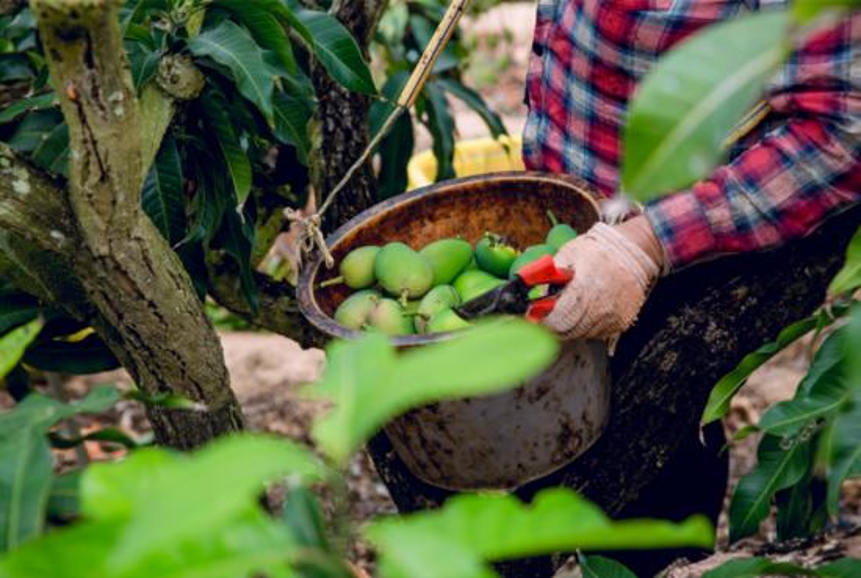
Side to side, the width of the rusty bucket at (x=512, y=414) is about 0.37 metres.
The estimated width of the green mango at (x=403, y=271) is 0.06 metres.
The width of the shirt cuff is 0.08 metres.
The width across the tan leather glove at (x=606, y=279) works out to 0.11 metres.
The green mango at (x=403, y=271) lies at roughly 2.00 metres from the camera.
